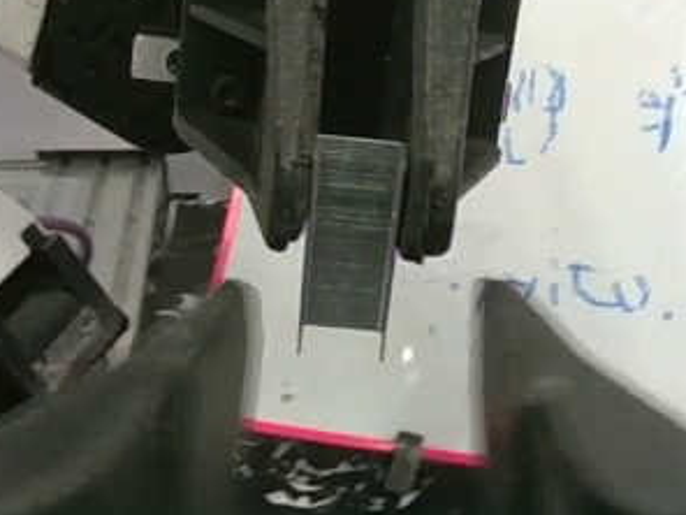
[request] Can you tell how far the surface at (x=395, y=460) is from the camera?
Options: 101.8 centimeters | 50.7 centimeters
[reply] 50.7 centimeters
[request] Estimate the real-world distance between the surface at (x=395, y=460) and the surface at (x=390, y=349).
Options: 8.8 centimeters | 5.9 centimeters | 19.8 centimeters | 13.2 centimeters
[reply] 5.9 centimeters
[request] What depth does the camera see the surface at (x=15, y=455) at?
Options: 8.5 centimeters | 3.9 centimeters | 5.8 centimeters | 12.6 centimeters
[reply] 8.5 centimeters
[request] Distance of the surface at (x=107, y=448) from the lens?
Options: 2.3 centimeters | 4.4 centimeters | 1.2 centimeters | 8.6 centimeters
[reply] 8.6 centimeters
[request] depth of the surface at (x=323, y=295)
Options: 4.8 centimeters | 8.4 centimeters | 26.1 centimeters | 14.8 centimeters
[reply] 14.8 centimeters
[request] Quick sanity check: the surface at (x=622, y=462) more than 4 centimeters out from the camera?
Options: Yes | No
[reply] Yes
